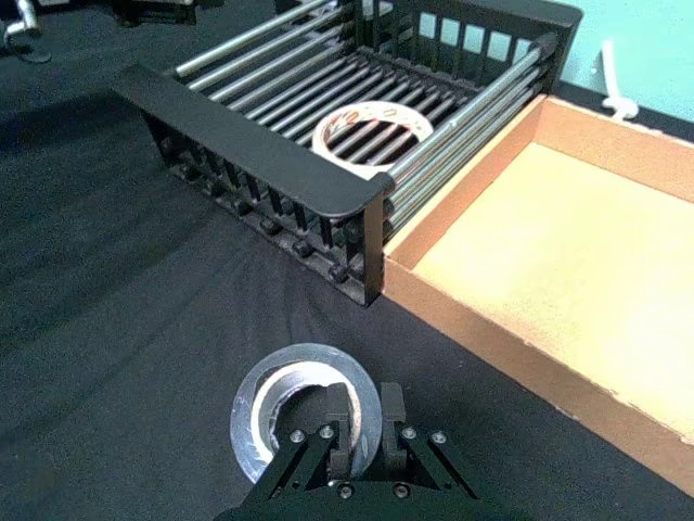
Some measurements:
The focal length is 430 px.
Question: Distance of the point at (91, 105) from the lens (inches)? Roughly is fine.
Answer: 17 in.

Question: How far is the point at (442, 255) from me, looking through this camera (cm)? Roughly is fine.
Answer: 28 cm.

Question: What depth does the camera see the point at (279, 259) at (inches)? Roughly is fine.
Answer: 11 in.

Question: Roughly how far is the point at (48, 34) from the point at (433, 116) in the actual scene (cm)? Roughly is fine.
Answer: 54 cm.

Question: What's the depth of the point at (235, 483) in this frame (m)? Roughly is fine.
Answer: 0.20 m.

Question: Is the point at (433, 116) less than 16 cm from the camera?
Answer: No.

